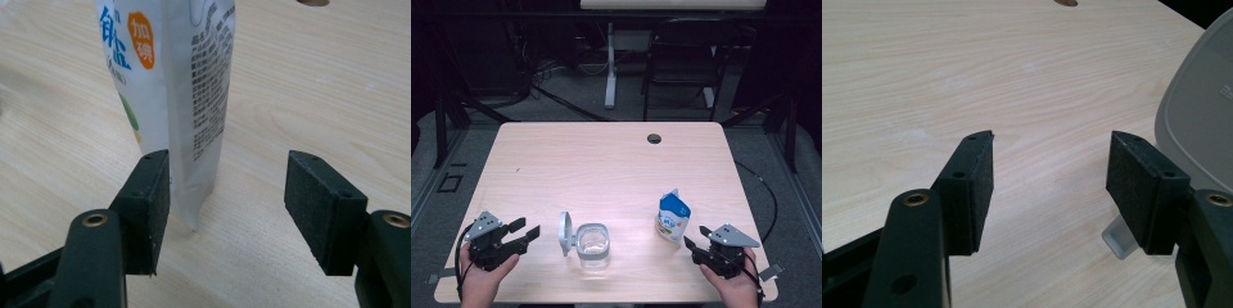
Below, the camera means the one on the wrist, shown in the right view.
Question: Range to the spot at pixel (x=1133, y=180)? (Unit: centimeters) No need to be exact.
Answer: 9 cm, roughly.

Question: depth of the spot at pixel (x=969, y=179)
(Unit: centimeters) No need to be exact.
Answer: It's about 8 cm away.

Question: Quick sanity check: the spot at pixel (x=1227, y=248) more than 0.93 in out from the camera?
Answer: Yes.

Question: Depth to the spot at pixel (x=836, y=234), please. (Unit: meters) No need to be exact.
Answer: Somewhere near 0.19 m.

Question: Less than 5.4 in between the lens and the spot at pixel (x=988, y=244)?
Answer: No.

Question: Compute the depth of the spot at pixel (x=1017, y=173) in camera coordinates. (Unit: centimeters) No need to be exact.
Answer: Close to 25 cm.

